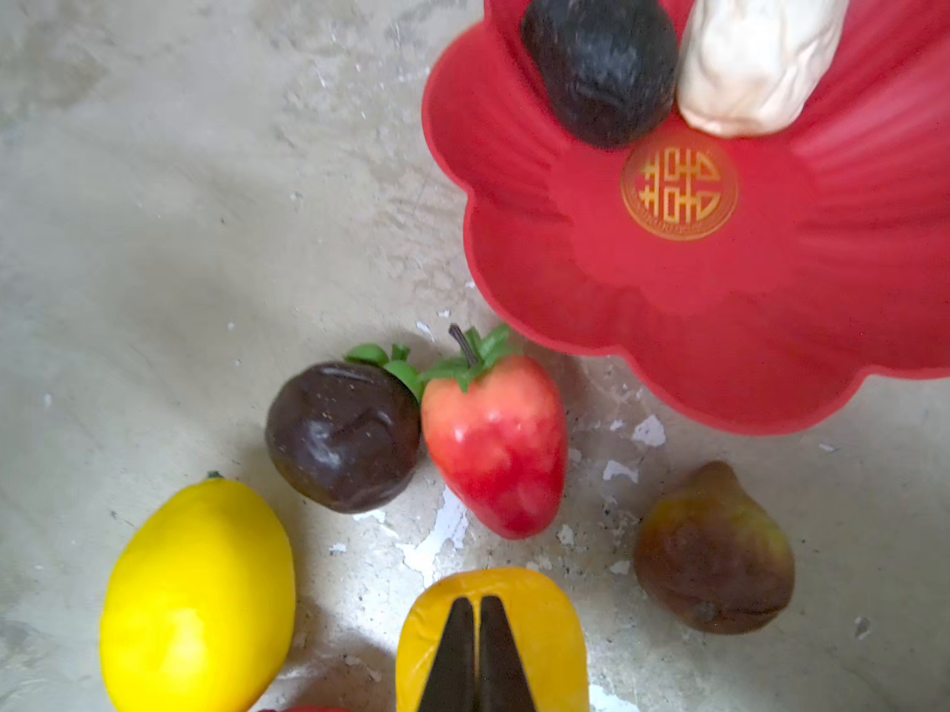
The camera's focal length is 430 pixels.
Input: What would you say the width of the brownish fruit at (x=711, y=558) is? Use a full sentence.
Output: The real-world width of the brownish fruit at (x=711, y=558) is close to 0.048 metres.
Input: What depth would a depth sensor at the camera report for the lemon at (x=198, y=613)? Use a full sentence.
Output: Looking through the camera, the lemon at (x=198, y=613) is about 0.147 metres away.
